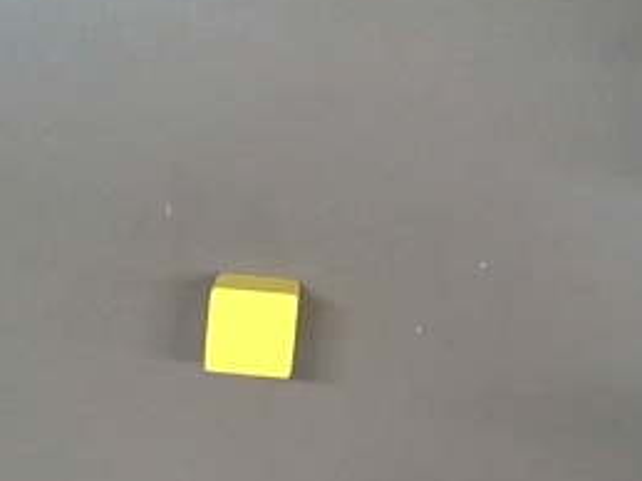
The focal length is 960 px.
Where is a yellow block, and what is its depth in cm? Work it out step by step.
Location: (251, 328)
Endpoints: (247, 376), (256, 277)
Span in the image = sqrt((256 - 247)^2 + (376 - 277)^2) = 99 px
Physical span: about 5.8 cm
Distance from the camera = focal length * physical span / span in the image = 960 * 5.8 / 99 = 56.2 cm
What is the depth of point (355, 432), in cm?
60.8
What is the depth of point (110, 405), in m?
0.610
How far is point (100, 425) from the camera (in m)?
0.612
